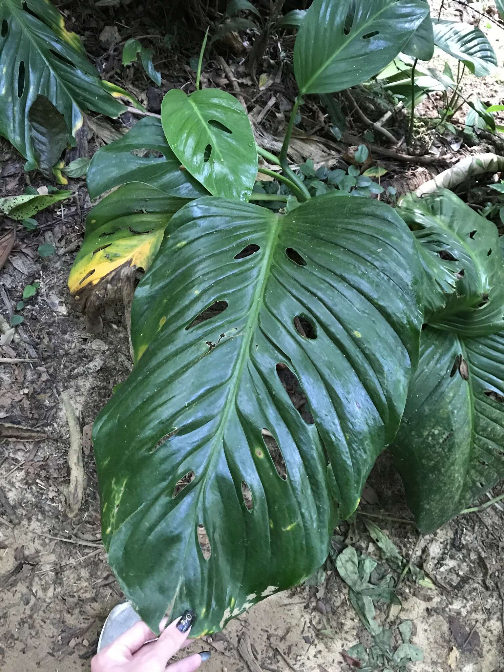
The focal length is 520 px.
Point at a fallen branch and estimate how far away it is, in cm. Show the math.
Pixel: (73, 459)
Edge pixels: (66, 390), (76, 514)
Size in the image = √((76 − 66)² + (514 − 390)²) = 124 px
Physical size ≈ 18.7 cm
Distance = focal length × physical size ÷ size in the image = 520 × 18.7 ÷ 124 = 78.4 cm
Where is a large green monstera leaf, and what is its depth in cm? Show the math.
Pixel: (244, 407)
Edge pixels: (154, 625), (339, 199)
Size in the image = √((339 − 154)² + (625 − 199)²) = 464 px
Physical size ≈ 49.9 cm
Distance = focal length × physical size ÷ size in the image = 520 × 49.9 ÷ 464 = 55.9 cm
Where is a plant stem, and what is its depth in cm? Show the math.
Pixel: (284, 155)
Edge pixels: (298, 96), (302, 199)
Size in the image = √((302 − 298)² + (199 − 96)²) = 103 px
Physical size ≈ 17.0 cm
Distance = focal length × physical size ÷ size in the image = 520 × 17.0 ÷ 103 = 85.8 cm
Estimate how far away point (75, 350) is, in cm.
85.0
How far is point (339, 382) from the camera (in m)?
0.56
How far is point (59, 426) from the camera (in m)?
0.81
